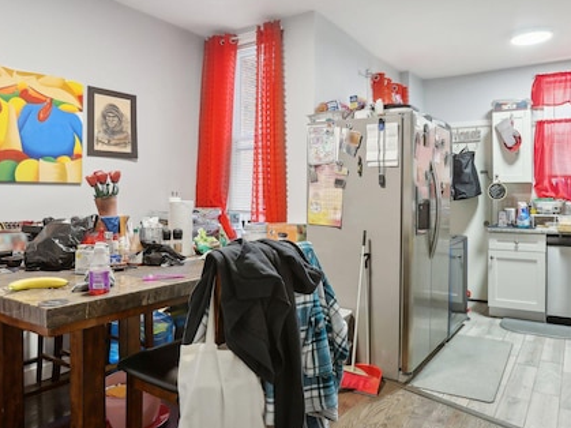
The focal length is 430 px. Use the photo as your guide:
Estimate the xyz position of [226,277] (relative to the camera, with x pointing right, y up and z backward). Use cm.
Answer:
(-16, -18, -122)

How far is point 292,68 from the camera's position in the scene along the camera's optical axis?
3.50m

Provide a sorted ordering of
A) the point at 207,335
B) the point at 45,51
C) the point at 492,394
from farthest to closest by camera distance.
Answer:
1. the point at 45,51
2. the point at 492,394
3. the point at 207,335

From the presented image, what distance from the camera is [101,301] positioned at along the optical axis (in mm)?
1328

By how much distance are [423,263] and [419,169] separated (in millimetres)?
663

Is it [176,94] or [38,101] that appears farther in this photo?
[176,94]

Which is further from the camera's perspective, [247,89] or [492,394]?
[247,89]

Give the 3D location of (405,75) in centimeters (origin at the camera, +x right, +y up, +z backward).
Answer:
(141, 162, -485)

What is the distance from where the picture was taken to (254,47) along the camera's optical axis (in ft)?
12.4

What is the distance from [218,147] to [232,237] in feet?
4.57

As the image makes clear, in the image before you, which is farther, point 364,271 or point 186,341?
point 364,271

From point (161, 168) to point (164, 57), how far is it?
926 millimetres

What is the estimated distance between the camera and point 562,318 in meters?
3.84

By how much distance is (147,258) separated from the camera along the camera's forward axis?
193 cm

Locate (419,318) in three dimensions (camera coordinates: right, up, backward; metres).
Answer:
(0.92, -0.71, -2.86)

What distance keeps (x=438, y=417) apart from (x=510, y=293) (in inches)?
89.5

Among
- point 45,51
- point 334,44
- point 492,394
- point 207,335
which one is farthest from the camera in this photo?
point 334,44

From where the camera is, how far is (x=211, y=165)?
3.89 metres

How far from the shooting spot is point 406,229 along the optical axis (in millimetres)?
2690

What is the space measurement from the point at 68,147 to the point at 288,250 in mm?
2381

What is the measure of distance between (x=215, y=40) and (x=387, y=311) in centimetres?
276

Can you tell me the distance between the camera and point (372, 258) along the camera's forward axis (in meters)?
2.85

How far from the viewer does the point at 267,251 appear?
1307 mm
